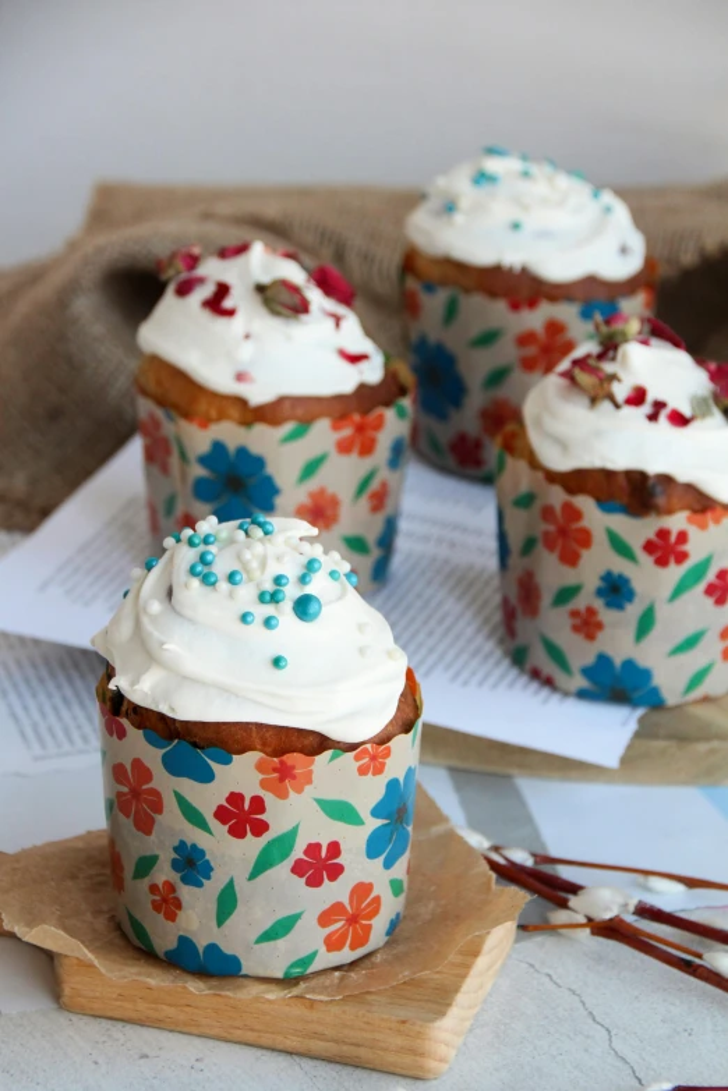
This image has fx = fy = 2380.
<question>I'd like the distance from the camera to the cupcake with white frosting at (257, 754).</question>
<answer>20.3 inches.</answer>
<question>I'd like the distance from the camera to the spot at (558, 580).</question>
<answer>26.1 inches.</answer>
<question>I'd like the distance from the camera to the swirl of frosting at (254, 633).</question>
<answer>20.4 inches.</answer>
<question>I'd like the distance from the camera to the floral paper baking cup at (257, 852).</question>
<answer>20.7 inches.</answer>
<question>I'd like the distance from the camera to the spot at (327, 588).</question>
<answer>21.0 inches.</answer>
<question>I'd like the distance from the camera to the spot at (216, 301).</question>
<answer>26.9 inches.</answer>
